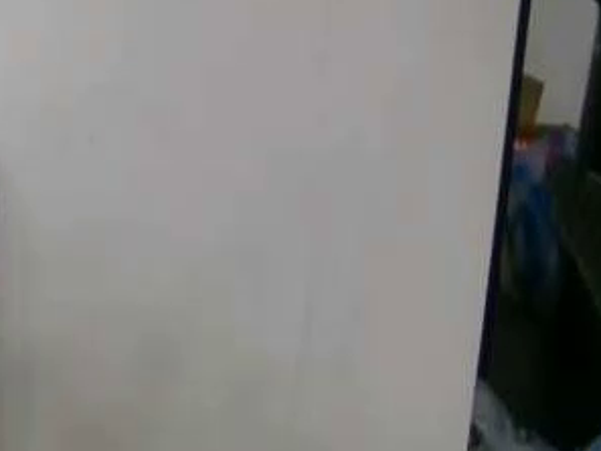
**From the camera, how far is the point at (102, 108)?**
40.4 centimeters

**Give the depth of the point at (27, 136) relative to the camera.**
40.0 centimeters

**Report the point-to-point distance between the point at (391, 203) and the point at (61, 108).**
22.2 centimeters

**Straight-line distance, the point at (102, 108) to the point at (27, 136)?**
5.1 centimeters

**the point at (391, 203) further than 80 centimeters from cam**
no

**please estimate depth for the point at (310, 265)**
45.0 centimeters

